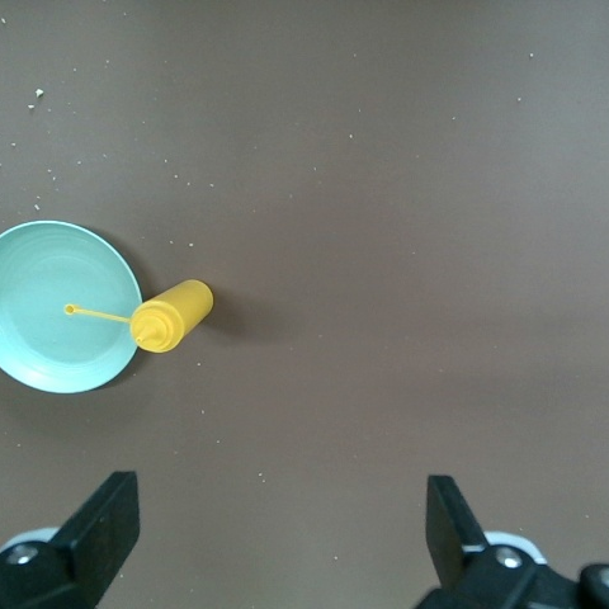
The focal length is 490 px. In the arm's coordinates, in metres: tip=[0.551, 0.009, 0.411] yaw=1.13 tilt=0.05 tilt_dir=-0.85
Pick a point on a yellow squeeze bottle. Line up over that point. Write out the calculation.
Yellow squeeze bottle: pixel (166, 317)
Going straight down, the gripper lands at: (314, 302)
Gap right in the picture ~ -0.126 m
Gap up in the picture ~ 0.008 m (measured in the arm's xy plane; from this camera angle, the point appears below the landing spot)
Picture right, in the arm's axes = (cos(yaw), sin(yaw)) = (cos(1.13), sin(1.13)) = (0.427, 0.904)
Picture up, in the arm's axes = (-sin(yaw), cos(yaw)) = (-0.904, 0.427)
Move = gap right * picture right + gap up * picture up = -0.126 * (0.427, 0.904) + 0.008 * (-0.904, 0.427) = (-0.061, -0.110) m
New position = tip + move = (0.551, 0.009) + (-0.061, -0.110) = (0.490, -0.101) m
Length of the move = sqrt((-0.061)**2 + (-0.110)**2) = 0.126 m
Lined up before moving (within 0.02 m)? 0.126 >= 0.02, so no
